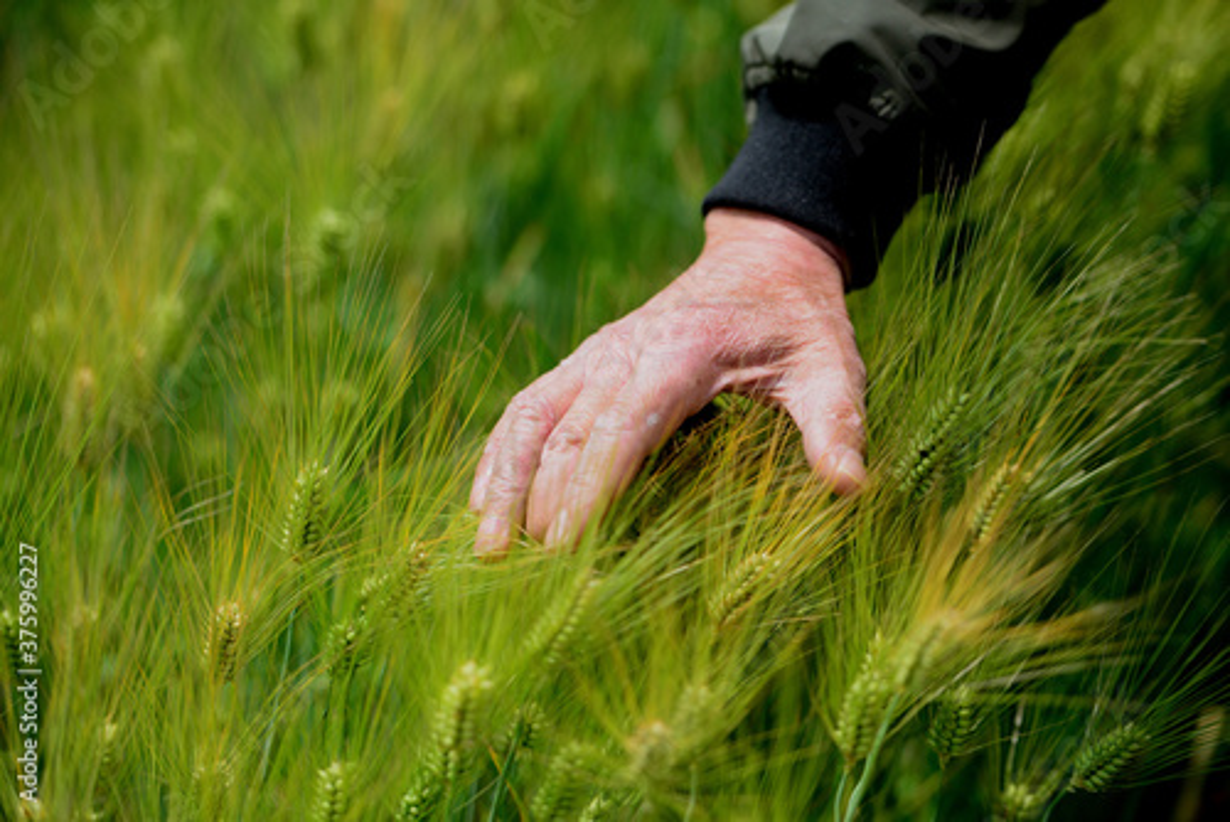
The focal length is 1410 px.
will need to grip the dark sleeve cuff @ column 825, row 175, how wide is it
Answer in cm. 7.4
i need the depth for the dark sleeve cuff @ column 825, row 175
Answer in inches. 23.2
